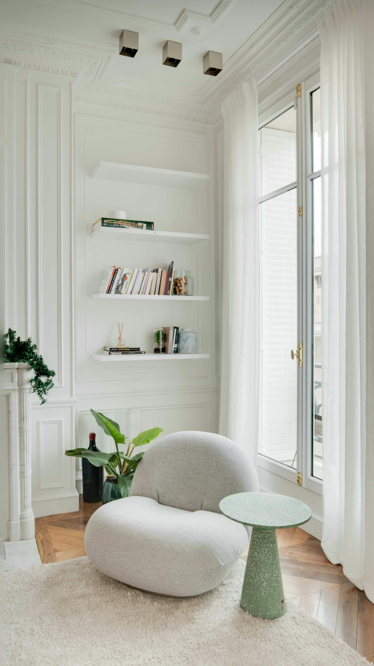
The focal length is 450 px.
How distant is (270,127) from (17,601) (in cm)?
319

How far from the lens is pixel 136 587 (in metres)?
2.01

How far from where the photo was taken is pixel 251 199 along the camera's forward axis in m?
3.13

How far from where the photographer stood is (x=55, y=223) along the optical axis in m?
3.08

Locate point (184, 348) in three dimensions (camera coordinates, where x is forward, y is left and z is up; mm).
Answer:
(3549, 20, -121)

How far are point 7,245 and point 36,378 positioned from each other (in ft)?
2.83

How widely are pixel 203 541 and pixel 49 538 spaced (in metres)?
1.20

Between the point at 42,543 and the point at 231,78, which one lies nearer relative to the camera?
the point at 42,543

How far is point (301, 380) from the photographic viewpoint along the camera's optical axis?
2801mm

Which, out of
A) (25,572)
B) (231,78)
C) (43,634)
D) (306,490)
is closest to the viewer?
(43,634)

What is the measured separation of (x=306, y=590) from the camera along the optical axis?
82.5 inches

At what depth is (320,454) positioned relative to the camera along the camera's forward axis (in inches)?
105

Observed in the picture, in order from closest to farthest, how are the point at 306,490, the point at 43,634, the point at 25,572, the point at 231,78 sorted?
the point at 43,634
the point at 25,572
the point at 306,490
the point at 231,78

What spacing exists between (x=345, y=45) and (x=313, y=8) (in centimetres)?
47

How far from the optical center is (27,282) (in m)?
2.98

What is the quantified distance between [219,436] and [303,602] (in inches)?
33.6

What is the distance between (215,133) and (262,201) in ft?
3.25

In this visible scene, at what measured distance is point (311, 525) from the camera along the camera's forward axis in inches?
107

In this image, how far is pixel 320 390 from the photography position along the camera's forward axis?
267 cm

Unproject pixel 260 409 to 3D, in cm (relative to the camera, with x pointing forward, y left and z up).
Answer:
(322, -53, -54)

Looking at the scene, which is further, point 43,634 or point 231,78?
point 231,78

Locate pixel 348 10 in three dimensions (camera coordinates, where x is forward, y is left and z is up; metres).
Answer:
(2.19, -0.79, 1.57)

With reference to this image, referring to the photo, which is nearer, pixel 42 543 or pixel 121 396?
pixel 42 543
